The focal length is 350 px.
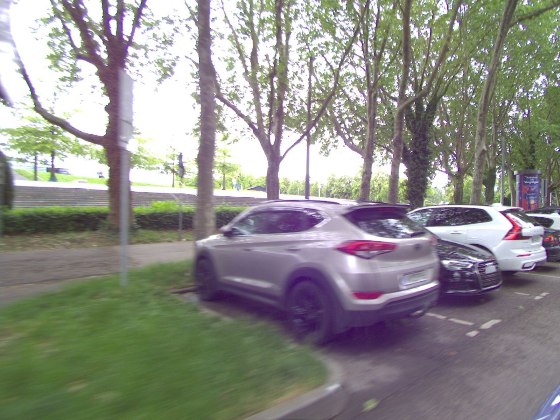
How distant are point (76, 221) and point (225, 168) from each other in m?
35.2

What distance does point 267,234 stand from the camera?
475 cm

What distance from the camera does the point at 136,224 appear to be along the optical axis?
13559 millimetres

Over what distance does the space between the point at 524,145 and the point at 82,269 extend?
45.1 metres

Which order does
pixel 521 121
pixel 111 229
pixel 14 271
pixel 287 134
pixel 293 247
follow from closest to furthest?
1. pixel 293 247
2. pixel 14 271
3. pixel 111 229
4. pixel 287 134
5. pixel 521 121

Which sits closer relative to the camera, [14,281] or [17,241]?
[14,281]

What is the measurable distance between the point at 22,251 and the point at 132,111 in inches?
263

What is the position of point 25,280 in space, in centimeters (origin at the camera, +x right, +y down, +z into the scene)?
(-503, 134, 714)

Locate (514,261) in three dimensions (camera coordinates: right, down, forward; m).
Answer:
(4.60, 0.97, 6.61)

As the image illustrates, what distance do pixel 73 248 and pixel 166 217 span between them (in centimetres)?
466

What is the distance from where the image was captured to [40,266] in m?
8.33

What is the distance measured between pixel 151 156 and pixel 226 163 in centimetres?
1112

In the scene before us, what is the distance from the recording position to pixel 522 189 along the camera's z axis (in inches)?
911

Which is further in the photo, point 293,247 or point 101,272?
point 101,272

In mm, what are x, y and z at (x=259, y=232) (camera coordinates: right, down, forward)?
(-286, 313, 5000)

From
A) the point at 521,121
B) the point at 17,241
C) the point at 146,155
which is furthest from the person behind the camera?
the point at 521,121

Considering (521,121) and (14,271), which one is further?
(521,121)

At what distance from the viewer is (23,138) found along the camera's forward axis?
34661 millimetres

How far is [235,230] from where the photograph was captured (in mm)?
5593

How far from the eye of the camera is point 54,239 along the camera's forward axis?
11.5 m

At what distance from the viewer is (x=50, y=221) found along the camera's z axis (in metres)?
12.8

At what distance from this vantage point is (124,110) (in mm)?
5805

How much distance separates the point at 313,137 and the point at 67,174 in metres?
40.8
